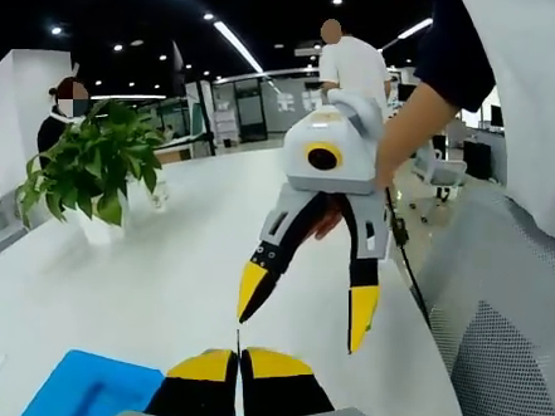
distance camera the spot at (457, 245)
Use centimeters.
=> It's about 27.9 centimeters away.
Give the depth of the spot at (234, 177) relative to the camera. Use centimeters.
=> Roughly 102.3 centimeters.
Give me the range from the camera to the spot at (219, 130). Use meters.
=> About 5.628 meters from the camera.
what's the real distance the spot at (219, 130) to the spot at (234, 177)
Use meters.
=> It's about 5.001 meters.
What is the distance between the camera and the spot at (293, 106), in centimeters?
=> About 563.4 centimeters.
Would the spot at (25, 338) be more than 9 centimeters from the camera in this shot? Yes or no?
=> yes
